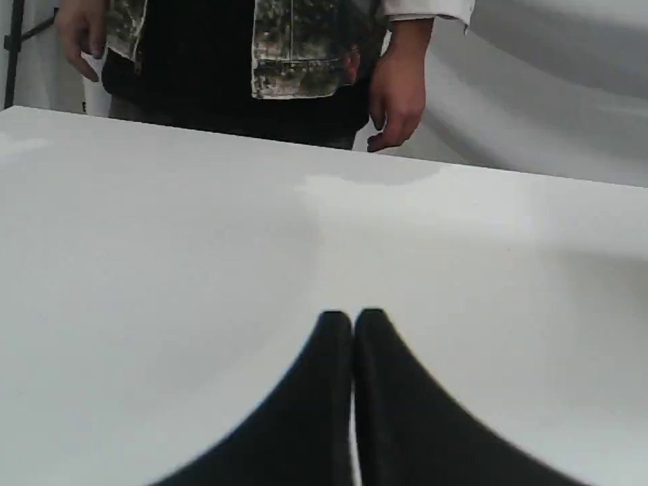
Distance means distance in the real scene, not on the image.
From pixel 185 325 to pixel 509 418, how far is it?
214 mm

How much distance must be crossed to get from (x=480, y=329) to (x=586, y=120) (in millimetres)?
898

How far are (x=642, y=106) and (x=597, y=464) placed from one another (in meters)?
1.012

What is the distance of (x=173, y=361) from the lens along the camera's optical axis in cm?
38.7

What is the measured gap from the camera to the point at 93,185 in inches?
23.10

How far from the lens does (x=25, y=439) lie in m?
0.332

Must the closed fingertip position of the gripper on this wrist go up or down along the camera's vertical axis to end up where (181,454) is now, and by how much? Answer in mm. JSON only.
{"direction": "down", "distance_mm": 87}

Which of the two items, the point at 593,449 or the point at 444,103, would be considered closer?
the point at 593,449

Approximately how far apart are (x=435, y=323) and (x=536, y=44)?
0.846 metres

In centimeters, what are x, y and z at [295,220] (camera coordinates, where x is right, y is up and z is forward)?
(-2.5, 2.0, 54.3)

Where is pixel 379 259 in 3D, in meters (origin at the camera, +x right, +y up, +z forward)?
(0.045, -0.013, 0.495)

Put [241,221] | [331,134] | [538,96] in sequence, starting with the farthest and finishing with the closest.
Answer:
[538,96]
[331,134]
[241,221]

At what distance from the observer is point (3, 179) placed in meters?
0.587

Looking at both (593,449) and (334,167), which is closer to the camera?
(593,449)

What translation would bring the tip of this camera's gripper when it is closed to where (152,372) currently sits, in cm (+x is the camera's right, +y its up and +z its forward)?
(-10.9, -5.6, 25.5)

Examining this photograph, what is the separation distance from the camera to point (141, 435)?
337 mm

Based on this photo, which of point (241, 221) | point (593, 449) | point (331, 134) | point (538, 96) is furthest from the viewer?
point (538, 96)

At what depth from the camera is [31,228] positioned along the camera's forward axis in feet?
1.684

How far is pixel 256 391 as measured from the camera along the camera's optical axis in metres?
0.368

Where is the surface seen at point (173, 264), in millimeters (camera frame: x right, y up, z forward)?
(-116, -16, 477)

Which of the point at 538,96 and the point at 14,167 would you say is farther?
the point at 538,96

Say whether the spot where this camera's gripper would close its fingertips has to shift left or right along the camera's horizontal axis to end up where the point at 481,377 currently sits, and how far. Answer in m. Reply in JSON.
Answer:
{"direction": "right", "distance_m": 0.094}

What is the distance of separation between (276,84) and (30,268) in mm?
361

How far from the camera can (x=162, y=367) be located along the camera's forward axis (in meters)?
0.382

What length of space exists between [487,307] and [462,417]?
0.384m

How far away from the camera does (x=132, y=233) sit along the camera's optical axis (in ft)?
1.687

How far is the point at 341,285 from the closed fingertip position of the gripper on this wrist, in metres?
0.340
